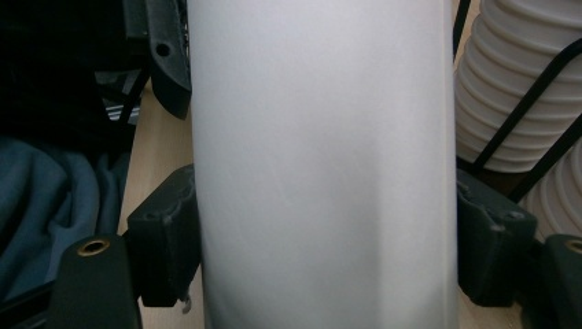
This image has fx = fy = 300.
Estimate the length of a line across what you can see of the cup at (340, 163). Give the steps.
Real size ≈ 6.2 cm
Opposite edges: (195, 166), (454, 162)
Size in pixels = √((454 − 195)² + (166 − 162)²) = 259 px
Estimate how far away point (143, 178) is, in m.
0.269
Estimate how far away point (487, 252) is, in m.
0.066
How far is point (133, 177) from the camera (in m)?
0.271
